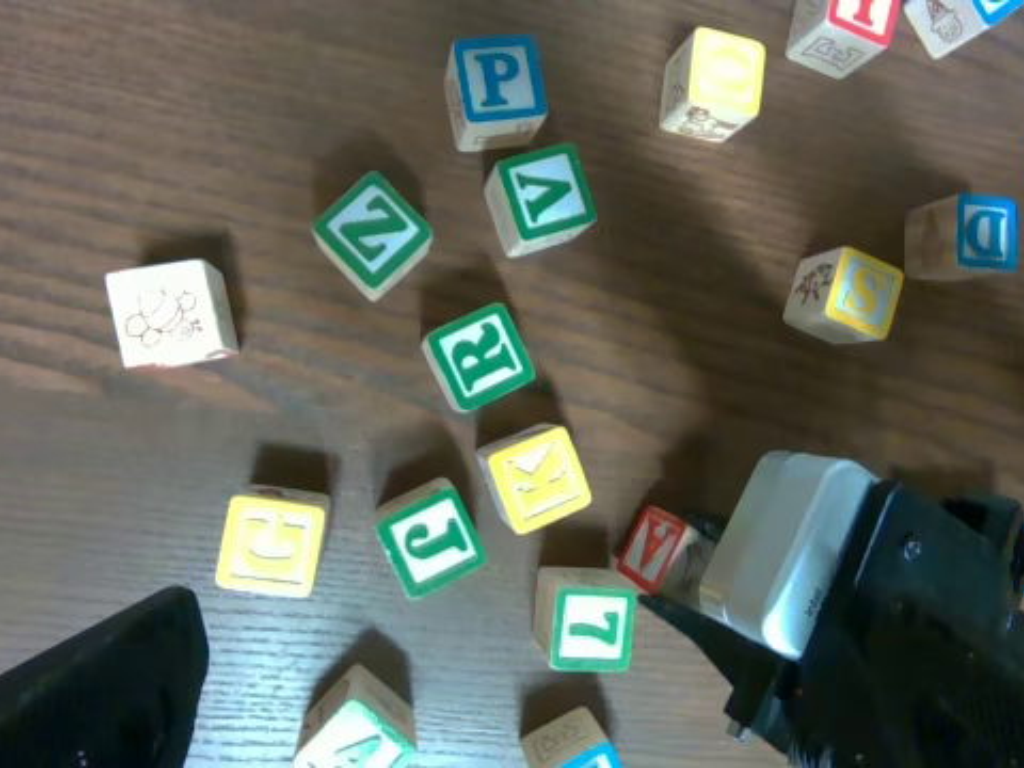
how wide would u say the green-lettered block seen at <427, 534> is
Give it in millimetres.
30 mm
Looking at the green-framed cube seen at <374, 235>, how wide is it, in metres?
0.032 m
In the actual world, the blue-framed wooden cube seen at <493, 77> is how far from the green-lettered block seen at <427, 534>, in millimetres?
160 mm
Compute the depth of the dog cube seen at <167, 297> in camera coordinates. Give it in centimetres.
21.8 cm
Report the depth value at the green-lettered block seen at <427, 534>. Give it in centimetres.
23.5 cm
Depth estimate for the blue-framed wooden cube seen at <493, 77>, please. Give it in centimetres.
24.3 cm
